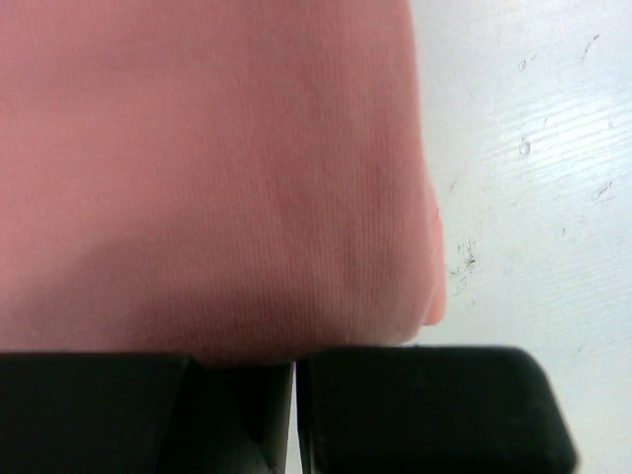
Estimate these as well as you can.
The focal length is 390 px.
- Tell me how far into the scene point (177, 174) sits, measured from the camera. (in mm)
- 79 millimeters
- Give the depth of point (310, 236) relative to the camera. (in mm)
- 76 millimeters
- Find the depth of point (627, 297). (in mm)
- 176 millimeters
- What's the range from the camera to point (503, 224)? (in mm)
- 150 millimeters
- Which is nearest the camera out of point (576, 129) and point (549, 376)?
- Point (576, 129)
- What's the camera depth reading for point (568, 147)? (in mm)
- 141 millimeters
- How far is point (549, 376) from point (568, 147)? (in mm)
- 116 millimeters
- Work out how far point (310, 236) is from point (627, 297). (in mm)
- 180 millimeters
